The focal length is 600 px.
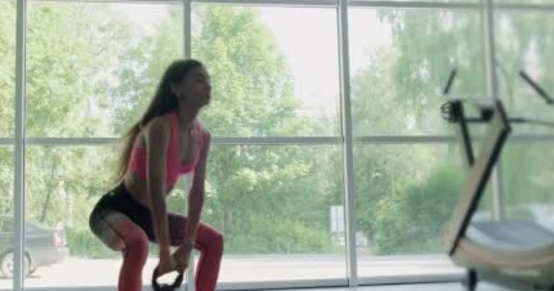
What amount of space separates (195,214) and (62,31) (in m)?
2.70

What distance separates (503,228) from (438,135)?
121 cm

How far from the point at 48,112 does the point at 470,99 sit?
9.92 feet

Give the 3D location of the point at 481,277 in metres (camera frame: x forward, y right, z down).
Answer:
(3.60, 1.21, 0.78)

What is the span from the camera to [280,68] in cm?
476

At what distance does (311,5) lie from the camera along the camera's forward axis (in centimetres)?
481

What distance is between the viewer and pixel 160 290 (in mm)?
2208

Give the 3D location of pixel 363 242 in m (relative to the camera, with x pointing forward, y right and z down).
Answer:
(4.65, 0.67, 0.75)

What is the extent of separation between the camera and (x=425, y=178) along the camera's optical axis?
488 cm

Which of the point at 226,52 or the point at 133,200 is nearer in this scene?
the point at 133,200

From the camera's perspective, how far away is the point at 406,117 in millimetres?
4798

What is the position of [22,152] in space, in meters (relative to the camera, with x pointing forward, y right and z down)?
(4.26, -1.85, 0.05)

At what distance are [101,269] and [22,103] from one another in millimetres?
1340

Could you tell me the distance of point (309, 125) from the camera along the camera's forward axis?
15.5 feet

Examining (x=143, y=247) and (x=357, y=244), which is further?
(x=357, y=244)

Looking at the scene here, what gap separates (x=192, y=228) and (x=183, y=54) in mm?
2446

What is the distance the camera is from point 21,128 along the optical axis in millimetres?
4262

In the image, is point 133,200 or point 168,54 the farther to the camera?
point 168,54

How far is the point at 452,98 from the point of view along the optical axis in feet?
13.8

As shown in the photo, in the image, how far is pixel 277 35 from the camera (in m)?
4.78

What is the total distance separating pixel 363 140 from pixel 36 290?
267 cm
